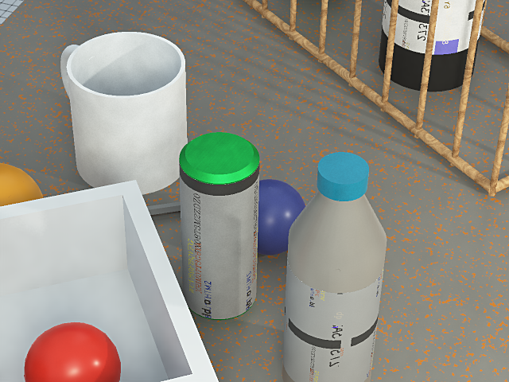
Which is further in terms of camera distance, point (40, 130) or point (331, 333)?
point (40, 130)

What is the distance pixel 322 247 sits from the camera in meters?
0.71

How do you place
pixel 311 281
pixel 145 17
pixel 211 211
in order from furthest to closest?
1. pixel 145 17
2. pixel 211 211
3. pixel 311 281

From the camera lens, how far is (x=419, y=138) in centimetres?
101.9

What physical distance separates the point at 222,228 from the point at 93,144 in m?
0.18

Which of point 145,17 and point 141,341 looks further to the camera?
point 145,17

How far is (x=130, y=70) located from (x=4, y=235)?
8.46 inches

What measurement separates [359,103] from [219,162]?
1.018 ft

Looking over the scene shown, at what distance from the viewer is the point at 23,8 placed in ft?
3.83

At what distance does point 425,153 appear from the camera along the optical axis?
1003 millimetres

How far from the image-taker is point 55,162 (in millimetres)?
986

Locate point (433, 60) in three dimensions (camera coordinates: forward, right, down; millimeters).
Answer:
(1051, 158, -114)

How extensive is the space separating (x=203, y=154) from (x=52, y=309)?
0.561 ft

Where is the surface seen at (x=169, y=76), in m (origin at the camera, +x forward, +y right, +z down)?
(0.971, -0.069, -0.093)

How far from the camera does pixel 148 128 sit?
0.92 metres

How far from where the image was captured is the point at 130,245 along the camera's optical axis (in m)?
0.85

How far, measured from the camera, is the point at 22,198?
2.827 feet
